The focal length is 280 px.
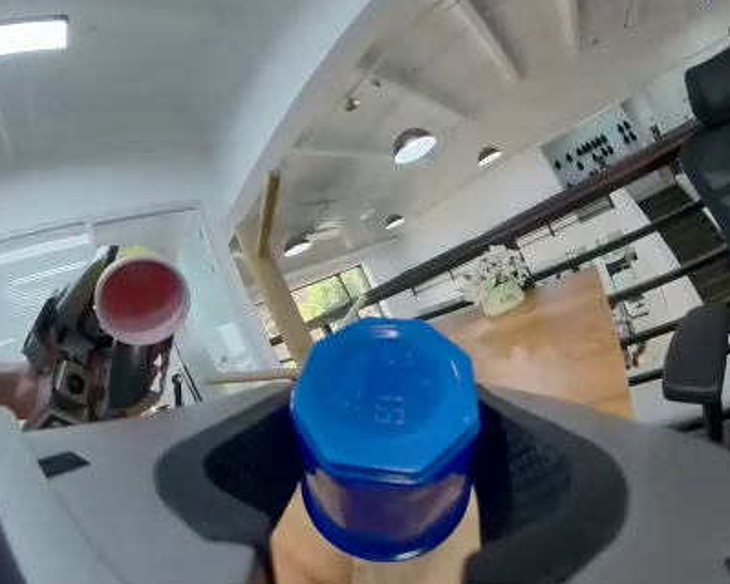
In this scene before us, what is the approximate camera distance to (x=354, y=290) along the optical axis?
747.0 centimetres

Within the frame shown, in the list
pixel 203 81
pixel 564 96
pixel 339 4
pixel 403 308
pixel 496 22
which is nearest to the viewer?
pixel 339 4

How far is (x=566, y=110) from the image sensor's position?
13.595ft

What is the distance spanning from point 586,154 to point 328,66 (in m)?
7.28

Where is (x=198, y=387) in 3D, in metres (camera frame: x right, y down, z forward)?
(-2.281, 1.344, 3.518)

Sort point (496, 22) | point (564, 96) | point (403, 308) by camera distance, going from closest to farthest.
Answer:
point (496, 22) < point (564, 96) < point (403, 308)

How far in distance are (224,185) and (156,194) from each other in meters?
0.59

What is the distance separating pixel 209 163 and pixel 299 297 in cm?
458.0

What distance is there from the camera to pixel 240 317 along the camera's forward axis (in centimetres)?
223.6

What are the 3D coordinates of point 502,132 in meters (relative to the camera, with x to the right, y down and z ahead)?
(3.054, -3.530, 5.041)

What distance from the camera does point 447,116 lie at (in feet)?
15.76

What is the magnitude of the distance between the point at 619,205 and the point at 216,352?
644.2 cm

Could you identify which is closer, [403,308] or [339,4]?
[339,4]

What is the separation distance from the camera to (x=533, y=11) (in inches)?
95.87

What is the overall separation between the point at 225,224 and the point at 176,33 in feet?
5.76

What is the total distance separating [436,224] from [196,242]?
226.34 inches

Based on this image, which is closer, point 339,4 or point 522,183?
point 339,4

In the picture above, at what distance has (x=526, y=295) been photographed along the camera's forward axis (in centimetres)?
76.2

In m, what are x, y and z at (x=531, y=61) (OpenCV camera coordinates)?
(3.321, -4.614, 3.769)

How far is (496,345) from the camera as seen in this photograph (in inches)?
22.91

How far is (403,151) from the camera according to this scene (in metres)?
2.69

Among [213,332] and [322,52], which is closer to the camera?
[322,52]

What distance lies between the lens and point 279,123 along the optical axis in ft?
4.84
